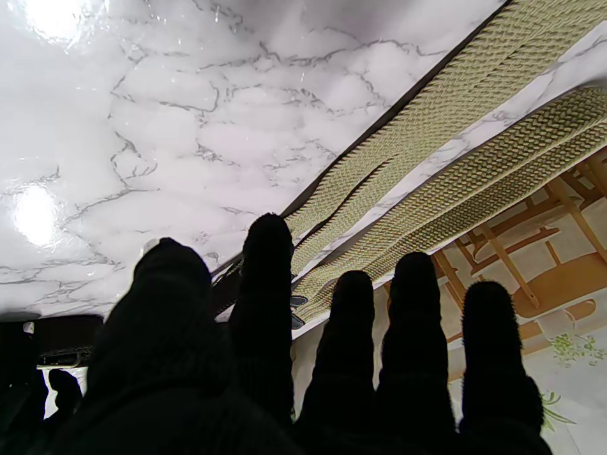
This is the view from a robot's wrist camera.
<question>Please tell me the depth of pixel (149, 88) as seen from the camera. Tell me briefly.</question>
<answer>The camera is separated from pixel (149, 88) by 16.9 centimetres.</answer>
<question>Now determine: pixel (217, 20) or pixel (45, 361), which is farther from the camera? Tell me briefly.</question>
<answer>Comparing pixel (217, 20) with pixel (45, 361), the object at greater depth is pixel (45, 361).</answer>
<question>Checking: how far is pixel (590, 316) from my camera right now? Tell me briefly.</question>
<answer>The estimated depth of pixel (590, 316) from the camera is 47.5 centimetres.</answer>
